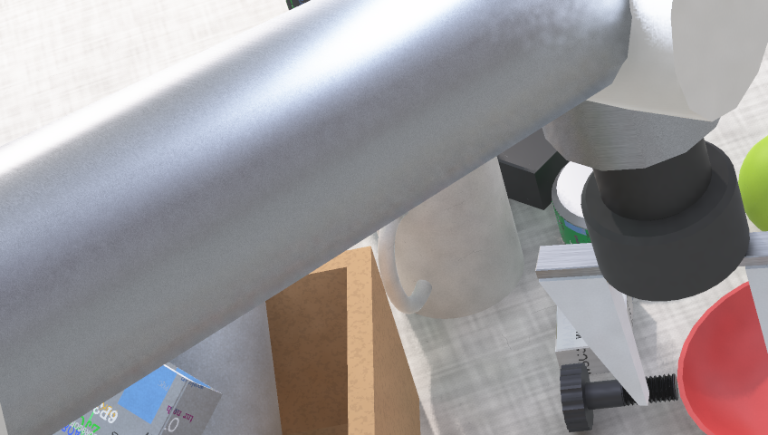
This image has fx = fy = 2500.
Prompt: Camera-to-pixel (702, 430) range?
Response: Roughly 4.4 feet

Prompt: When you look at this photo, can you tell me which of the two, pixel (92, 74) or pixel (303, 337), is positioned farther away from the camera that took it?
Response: Pixel (92, 74)

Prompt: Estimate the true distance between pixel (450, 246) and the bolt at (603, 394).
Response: Roughly 0.5 feet

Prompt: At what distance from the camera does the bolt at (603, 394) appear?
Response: Roughly 4.6 feet

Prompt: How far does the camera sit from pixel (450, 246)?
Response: Roughly 4.8 feet

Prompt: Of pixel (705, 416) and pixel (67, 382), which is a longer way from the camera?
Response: Pixel (705, 416)

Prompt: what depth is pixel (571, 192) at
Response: Roughly 5.0 feet

